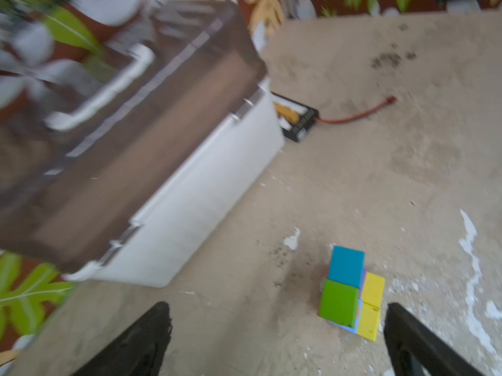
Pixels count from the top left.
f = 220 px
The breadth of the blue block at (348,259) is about 2.8cm.
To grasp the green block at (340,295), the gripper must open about 3.1cm.
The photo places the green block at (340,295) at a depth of 19.2cm.
